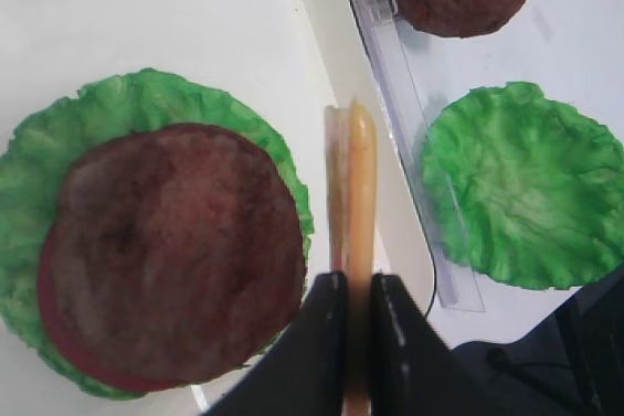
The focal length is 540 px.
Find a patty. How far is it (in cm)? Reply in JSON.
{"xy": [175, 256], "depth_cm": 18.4}
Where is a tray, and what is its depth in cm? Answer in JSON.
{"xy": [241, 12], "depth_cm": 25.3}
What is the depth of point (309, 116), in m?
0.27
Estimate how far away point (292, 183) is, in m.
0.23
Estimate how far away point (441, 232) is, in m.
0.30
